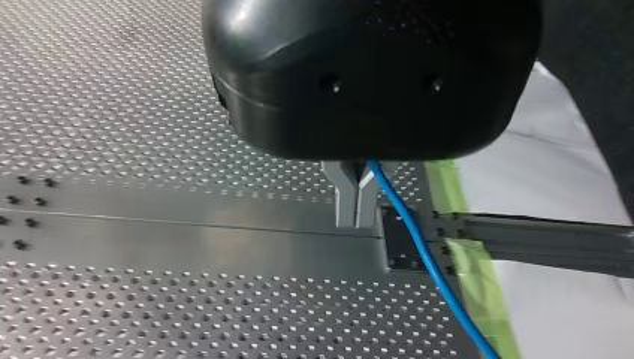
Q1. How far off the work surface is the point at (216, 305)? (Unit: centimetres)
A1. About 0.0 cm.

